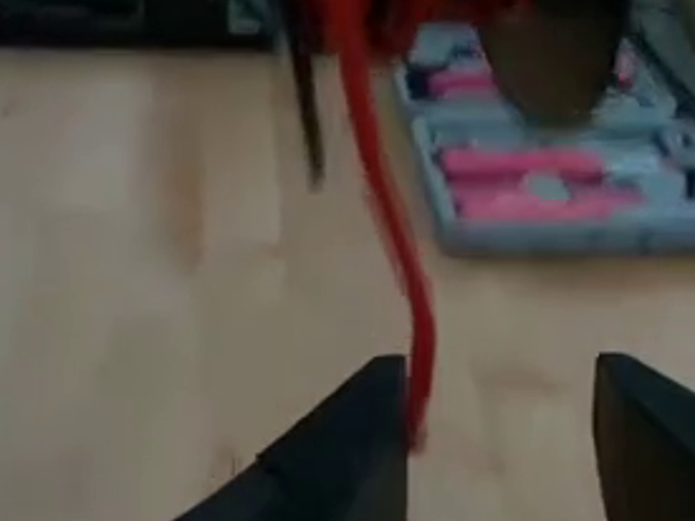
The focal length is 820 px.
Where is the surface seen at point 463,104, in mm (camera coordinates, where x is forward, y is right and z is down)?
(557, 81, -107)

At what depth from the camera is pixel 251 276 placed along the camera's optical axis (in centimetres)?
44.2

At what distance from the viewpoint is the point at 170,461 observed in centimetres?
35.2

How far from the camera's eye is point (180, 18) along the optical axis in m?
0.617

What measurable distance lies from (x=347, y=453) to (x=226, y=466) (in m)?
0.290

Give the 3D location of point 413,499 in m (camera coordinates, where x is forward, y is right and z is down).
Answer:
(0.343, 0.028, 0.100)

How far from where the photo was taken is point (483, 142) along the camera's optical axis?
0.522m

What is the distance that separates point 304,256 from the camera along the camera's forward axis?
457mm

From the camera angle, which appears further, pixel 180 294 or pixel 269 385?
pixel 180 294

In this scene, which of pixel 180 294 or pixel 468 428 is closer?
pixel 468 428

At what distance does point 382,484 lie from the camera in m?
0.081

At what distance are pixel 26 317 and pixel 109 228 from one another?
75mm

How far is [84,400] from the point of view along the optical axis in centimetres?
37.4

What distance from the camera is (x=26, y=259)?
1.448 feet

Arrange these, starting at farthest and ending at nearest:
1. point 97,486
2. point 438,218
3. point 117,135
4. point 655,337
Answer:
point 117,135 > point 438,218 > point 655,337 > point 97,486

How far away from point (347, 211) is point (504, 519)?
0.216 metres

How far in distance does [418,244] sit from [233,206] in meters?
0.111

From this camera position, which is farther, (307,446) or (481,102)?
(481,102)

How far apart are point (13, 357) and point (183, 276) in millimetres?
90

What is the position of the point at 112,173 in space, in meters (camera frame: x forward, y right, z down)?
(0.505, -0.139, -0.052)

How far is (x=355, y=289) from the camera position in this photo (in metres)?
0.440

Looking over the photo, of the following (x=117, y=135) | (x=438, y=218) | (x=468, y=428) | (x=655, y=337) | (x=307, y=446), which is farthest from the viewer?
(x=117, y=135)

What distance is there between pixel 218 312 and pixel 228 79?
24.0cm
